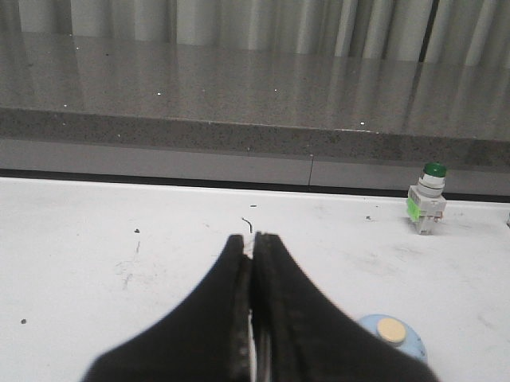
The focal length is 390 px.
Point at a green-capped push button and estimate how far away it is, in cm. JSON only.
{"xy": [428, 196], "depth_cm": 45.3}
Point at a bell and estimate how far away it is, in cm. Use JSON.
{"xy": [394, 338], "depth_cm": 28.1}
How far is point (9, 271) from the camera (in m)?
0.362
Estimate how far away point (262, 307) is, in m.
0.092
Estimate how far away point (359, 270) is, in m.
0.403
